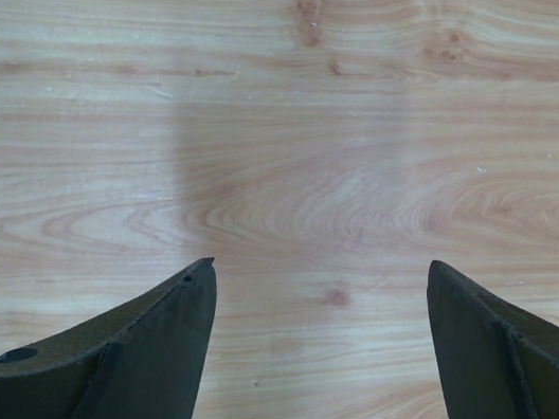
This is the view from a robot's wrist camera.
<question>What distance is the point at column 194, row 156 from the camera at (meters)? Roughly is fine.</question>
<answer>I'd say 0.26 meters.</answer>
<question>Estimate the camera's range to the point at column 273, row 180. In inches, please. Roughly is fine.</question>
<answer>Maybe 11 inches.</answer>
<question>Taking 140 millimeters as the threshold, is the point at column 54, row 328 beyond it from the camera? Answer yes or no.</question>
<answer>yes</answer>
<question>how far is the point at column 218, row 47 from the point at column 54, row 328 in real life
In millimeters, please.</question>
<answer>Straight line: 183 millimeters.</answer>
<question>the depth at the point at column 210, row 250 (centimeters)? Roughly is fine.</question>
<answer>I'd say 27 centimeters.</answer>
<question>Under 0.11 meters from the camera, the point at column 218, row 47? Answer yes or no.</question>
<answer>no</answer>
